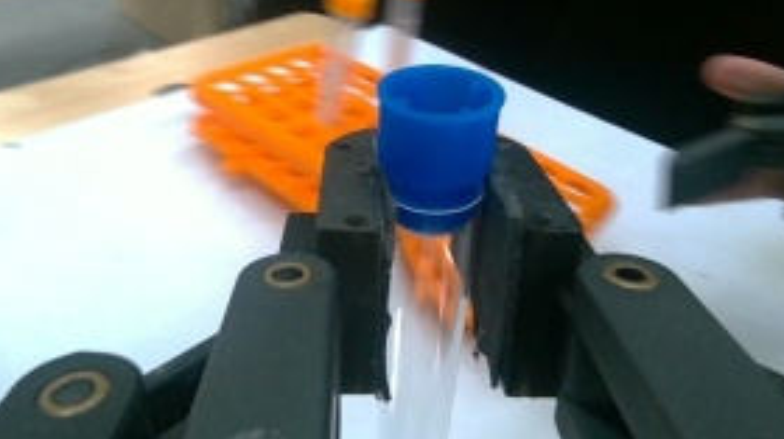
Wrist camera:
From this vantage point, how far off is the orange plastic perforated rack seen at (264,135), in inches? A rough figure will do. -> The orange plastic perforated rack seen at (264,135) sits about 14in away.
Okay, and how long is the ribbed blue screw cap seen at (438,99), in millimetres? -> Somewhere around 26mm.
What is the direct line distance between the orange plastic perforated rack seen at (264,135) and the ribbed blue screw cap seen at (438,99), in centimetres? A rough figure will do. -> My estimate is 26cm.
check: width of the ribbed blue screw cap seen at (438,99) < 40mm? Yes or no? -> yes
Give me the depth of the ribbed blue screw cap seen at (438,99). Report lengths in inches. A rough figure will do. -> 4in or so.
